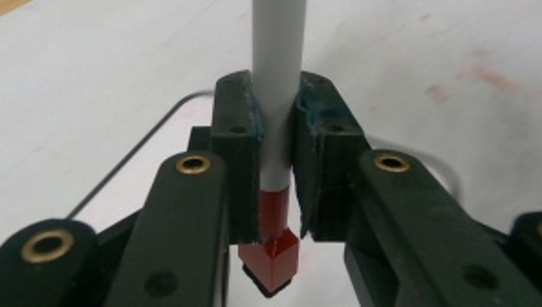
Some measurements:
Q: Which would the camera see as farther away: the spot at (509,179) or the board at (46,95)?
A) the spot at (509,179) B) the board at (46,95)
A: B)
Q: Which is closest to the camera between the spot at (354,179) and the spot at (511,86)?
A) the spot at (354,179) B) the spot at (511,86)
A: A)
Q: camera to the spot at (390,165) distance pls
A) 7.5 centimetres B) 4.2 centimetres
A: A)
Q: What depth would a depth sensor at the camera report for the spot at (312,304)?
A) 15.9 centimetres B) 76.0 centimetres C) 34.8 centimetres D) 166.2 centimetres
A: A)
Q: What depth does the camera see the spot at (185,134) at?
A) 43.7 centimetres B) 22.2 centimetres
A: B)
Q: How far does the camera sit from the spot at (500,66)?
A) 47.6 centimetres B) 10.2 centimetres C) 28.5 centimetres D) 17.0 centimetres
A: C)
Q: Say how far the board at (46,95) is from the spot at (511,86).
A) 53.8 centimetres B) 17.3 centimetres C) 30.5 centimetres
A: C)
